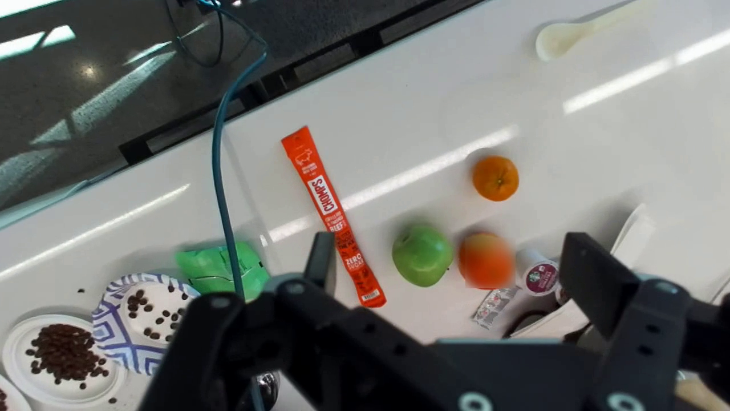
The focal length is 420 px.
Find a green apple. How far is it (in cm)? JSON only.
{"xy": [422, 254], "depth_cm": 48.0}
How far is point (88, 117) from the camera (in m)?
1.264
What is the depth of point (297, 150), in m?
0.474
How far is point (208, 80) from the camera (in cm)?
124.7
